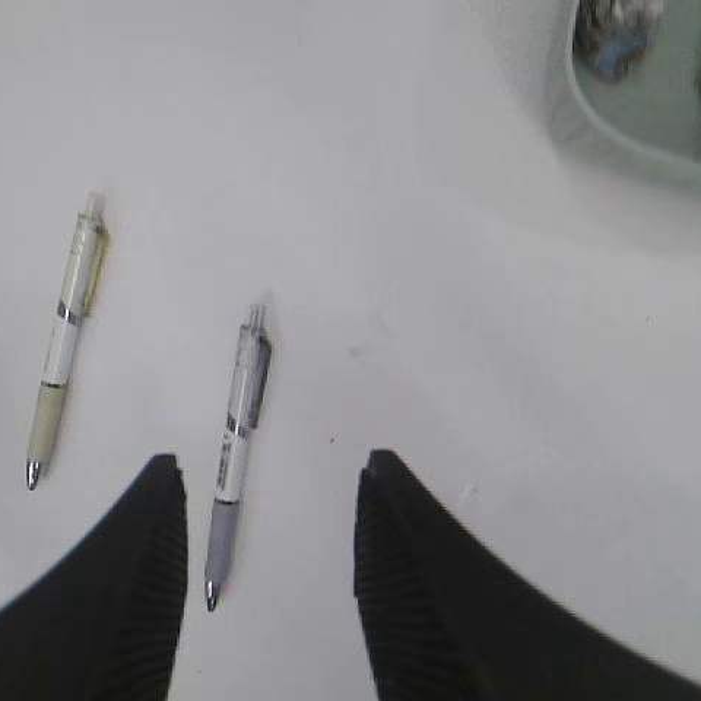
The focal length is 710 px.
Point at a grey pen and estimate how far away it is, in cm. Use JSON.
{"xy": [238, 424], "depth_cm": 33.3}
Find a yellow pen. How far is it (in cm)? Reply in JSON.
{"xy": [64, 329], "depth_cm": 34.6}
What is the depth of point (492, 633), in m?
0.069
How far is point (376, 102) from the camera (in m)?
0.326
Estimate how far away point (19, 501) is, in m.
0.365
